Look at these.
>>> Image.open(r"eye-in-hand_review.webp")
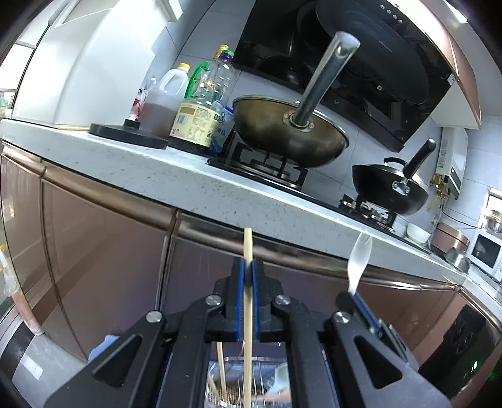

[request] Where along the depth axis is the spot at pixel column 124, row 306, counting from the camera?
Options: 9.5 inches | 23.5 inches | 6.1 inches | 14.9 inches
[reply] 9.5 inches
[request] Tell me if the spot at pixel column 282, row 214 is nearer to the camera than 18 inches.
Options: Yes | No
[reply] Yes
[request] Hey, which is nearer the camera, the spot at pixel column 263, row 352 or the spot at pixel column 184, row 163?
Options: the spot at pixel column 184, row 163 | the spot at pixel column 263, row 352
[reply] the spot at pixel column 184, row 163
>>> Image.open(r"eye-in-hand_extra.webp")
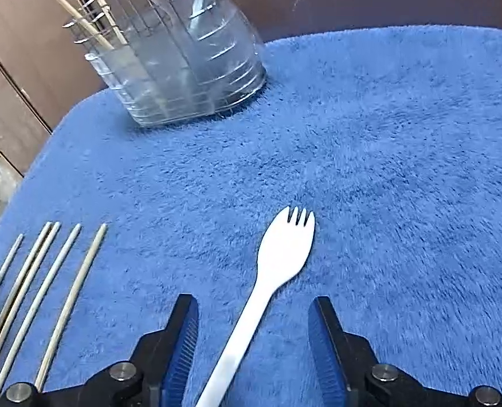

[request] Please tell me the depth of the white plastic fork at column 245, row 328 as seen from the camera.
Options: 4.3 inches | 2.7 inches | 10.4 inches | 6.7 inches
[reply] 6.7 inches
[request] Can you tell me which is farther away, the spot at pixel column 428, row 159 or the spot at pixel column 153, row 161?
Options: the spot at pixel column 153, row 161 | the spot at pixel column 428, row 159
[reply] the spot at pixel column 153, row 161
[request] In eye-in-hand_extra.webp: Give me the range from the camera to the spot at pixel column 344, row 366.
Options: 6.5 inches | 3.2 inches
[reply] 3.2 inches
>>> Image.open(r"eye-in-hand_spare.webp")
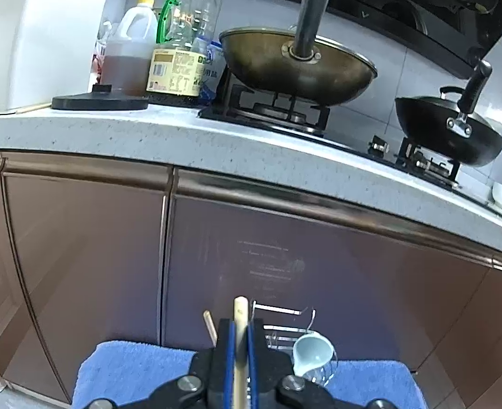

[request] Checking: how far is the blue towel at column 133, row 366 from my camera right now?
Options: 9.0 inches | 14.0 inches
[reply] 14.0 inches
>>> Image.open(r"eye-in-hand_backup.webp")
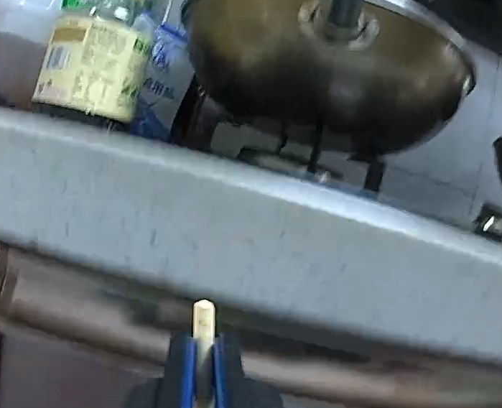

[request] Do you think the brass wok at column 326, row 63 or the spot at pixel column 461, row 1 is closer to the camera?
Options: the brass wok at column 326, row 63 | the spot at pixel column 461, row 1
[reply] the brass wok at column 326, row 63
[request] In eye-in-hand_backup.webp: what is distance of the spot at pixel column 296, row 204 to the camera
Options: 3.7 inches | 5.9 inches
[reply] 5.9 inches
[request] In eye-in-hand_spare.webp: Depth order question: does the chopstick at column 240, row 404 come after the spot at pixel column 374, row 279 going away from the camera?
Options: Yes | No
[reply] No
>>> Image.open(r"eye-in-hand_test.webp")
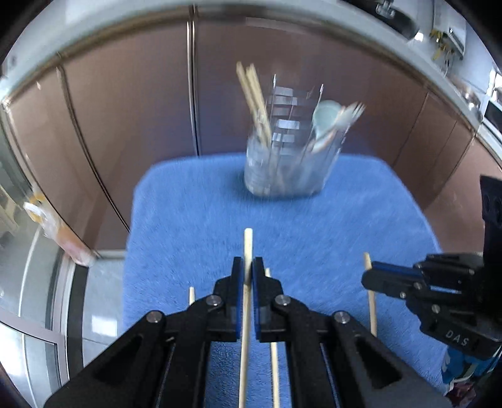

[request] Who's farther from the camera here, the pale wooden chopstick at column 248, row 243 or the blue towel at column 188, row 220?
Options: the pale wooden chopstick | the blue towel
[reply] the blue towel
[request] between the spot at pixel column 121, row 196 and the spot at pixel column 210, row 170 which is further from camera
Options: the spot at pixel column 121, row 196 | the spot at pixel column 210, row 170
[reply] the spot at pixel column 121, row 196
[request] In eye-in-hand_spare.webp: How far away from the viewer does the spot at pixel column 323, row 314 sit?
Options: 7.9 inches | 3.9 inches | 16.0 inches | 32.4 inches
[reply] 16.0 inches
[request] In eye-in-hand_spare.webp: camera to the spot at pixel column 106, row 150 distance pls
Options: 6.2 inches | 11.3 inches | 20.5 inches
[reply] 11.3 inches
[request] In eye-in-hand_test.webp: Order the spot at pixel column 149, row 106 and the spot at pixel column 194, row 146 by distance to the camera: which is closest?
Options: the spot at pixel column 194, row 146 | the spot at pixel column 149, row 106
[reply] the spot at pixel column 149, row 106
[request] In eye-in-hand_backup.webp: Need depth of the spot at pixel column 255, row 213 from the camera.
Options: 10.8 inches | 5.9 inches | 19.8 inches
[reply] 5.9 inches
